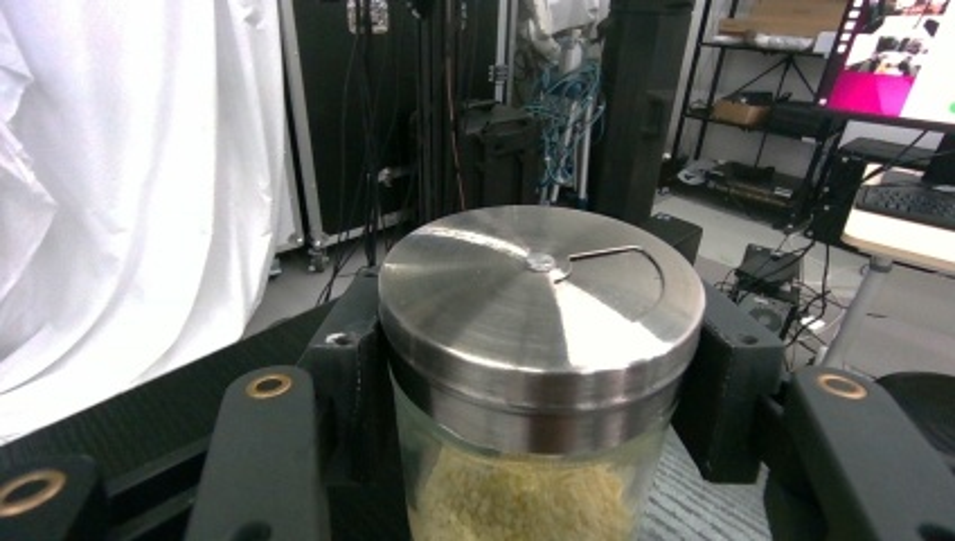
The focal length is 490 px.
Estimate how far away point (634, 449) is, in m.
0.07
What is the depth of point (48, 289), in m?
1.32
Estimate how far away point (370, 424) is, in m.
0.07
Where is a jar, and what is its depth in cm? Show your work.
Position in the image: (541, 309)
Opposite edges: (392, 375), (682, 370)
Size in the image = sqrt((682 - 392)^2 + (375 - 370)^2) = 290 px
True size ≈ 4.3 cm
Depth = focal length * true size / size in the image = 490 * 4.3 / 290 = 7.3 cm
